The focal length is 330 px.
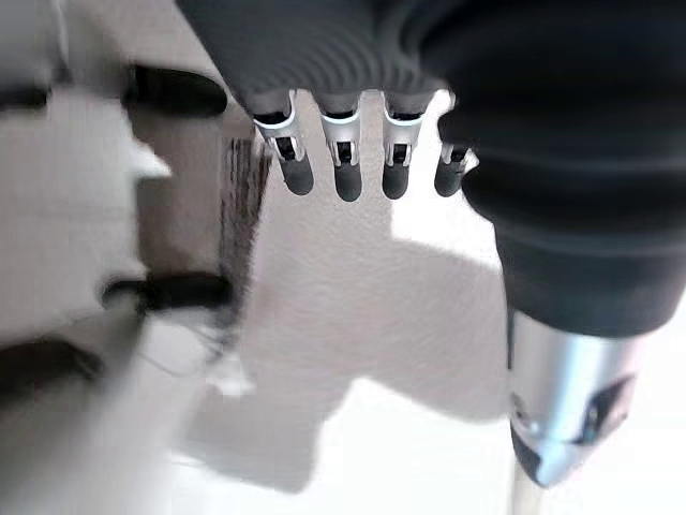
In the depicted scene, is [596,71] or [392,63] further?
[392,63]

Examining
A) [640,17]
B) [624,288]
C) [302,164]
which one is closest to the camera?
[640,17]

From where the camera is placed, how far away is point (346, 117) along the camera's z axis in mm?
141

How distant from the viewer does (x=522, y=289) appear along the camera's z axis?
77mm

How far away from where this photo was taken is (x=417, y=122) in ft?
0.456

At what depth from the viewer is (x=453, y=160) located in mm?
156

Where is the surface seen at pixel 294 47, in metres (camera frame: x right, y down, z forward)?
(-0.012, -0.048, 0.070)

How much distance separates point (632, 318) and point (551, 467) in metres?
0.058

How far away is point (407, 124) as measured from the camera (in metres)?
0.141

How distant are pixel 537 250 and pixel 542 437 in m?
0.061

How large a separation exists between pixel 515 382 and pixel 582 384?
18 mm

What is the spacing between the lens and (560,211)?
0.058m

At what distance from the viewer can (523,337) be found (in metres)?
0.086

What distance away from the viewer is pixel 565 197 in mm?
57

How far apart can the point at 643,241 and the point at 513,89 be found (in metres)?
0.032

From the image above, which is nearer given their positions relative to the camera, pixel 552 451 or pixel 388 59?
pixel 388 59

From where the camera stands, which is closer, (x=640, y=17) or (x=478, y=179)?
(x=640, y=17)

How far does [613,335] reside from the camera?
0.072 metres

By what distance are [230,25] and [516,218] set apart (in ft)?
0.224

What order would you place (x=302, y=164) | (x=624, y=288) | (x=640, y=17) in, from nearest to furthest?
(x=640, y=17), (x=624, y=288), (x=302, y=164)

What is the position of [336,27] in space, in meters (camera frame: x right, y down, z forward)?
(-0.003, -0.047, 0.063)

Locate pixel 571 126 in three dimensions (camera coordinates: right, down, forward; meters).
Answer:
(0.032, -0.022, 0.049)
